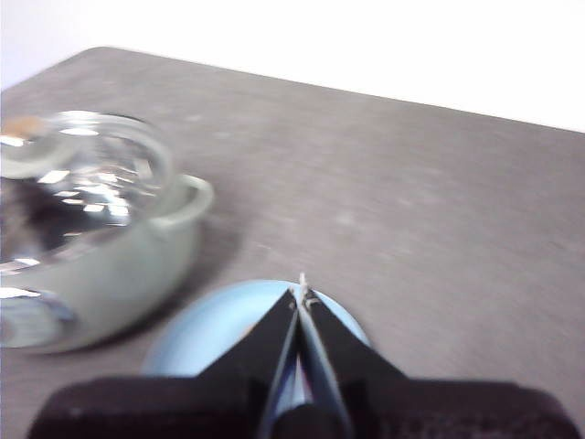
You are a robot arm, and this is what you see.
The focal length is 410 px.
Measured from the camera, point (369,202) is fifty-six centimetres away.
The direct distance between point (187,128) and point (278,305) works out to sixty-five centimetres.
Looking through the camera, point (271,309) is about eleven centimetres away.
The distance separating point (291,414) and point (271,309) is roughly three centimetres.
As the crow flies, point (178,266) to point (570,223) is forty-seven centimetres.
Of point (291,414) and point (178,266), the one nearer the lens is point (291,414).
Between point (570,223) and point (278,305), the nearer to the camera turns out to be point (278,305).
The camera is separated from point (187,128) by seventy-one centimetres.
